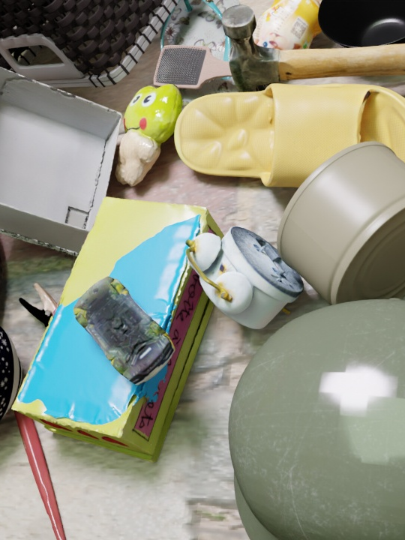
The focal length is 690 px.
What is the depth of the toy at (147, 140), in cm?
74.8
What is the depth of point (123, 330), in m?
0.538
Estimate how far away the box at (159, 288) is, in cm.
62.4
